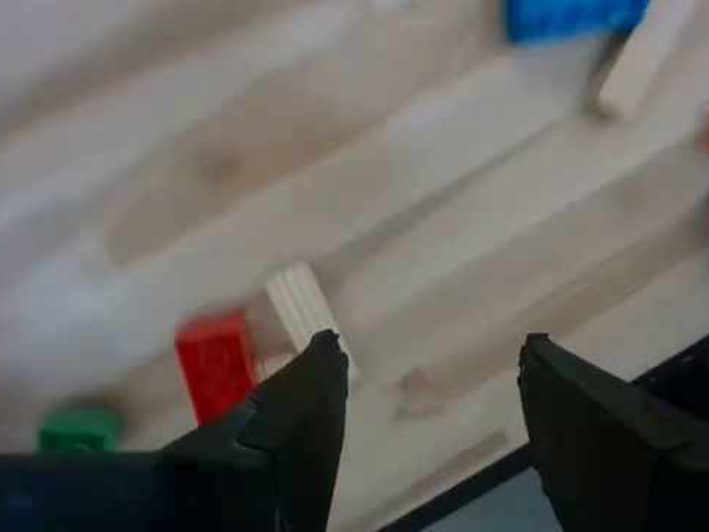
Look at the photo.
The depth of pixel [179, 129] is 0.225 metres.
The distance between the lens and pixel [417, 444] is 0.306 metres.
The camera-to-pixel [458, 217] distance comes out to 0.257 metres.
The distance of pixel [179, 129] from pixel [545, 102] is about 0.181 metres.
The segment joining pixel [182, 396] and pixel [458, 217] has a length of 0.182 metres.
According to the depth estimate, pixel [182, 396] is 0.272 metres from the camera.
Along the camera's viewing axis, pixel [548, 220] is 0.265 metres out.
